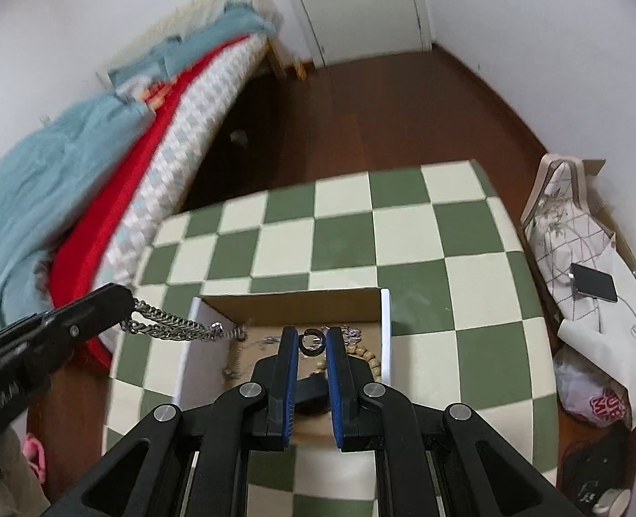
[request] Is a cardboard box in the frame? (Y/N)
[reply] Y.
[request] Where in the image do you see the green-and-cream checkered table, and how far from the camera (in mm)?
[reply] (404,237), 312mm
